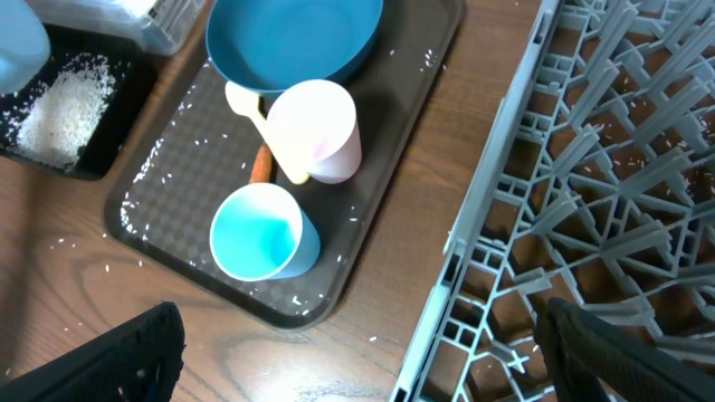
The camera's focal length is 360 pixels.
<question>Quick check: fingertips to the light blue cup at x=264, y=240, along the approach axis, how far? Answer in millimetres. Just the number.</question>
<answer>220</answer>
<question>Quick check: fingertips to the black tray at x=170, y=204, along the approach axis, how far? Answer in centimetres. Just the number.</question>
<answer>29.0</answer>
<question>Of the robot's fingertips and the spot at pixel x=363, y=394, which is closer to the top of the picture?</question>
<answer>the robot's fingertips</answer>
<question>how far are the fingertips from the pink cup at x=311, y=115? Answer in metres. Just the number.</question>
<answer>0.268</answer>
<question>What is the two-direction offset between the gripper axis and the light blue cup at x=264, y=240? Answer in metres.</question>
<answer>left: 0.085, down: 0.105</answer>
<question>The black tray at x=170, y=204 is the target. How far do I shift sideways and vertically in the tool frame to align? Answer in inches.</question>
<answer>left: 8.1, down: 4.0</answer>
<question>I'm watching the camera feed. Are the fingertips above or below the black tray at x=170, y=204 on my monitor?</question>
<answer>below</answer>
